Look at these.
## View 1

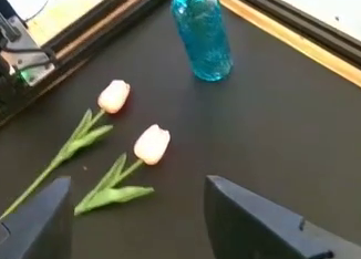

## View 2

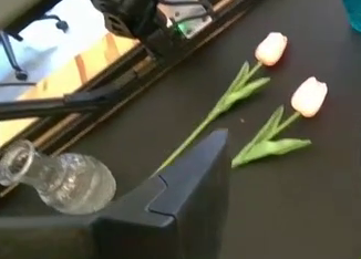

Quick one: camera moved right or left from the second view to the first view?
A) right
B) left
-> A
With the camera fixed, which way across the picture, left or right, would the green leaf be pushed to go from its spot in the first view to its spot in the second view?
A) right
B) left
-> A
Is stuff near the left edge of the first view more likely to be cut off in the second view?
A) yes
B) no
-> B
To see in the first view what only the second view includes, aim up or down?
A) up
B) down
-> B
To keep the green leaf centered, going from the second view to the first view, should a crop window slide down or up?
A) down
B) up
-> A
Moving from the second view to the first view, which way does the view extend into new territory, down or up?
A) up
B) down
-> A
